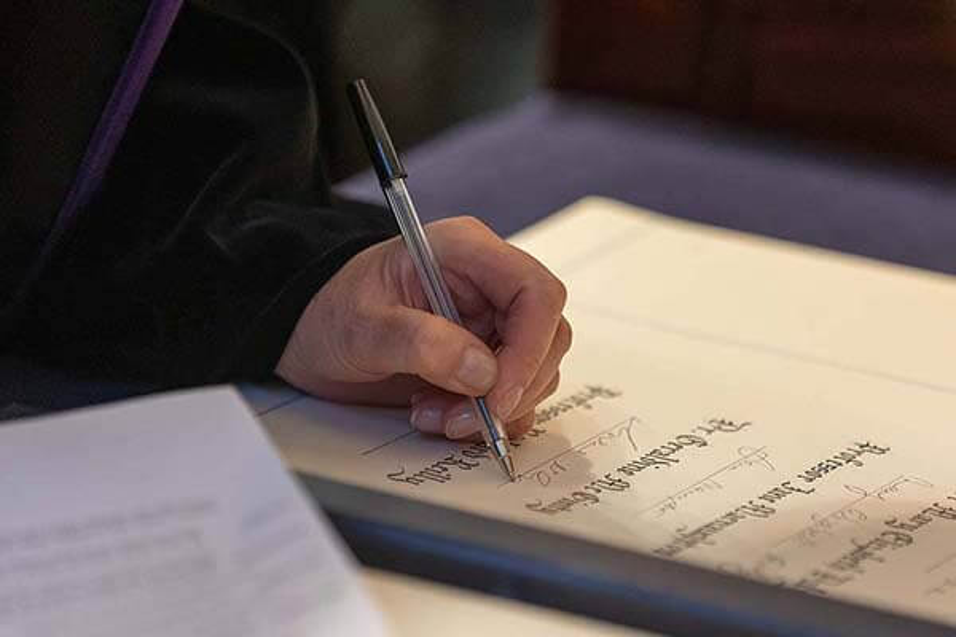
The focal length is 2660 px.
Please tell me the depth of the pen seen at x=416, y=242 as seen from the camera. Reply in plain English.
The camera sees the pen seen at x=416, y=242 at a depth of 0.880 meters.
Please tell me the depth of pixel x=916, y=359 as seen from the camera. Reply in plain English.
The camera sees pixel x=916, y=359 at a depth of 0.961 meters.
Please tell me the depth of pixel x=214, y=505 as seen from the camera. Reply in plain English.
The camera sees pixel x=214, y=505 at a depth of 0.738 meters.
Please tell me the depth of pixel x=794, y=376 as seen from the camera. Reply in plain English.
The camera sees pixel x=794, y=376 at a depth of 0.938 meters.
